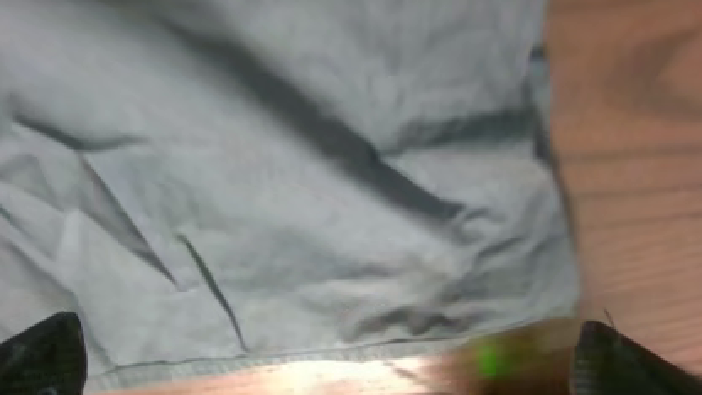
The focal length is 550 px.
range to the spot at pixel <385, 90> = 0.241 m
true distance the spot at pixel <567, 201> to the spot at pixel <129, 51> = 0.211 m
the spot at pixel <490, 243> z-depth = 0.276 m
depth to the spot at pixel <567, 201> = 0.266 m
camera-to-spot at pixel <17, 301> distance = 0.298 m
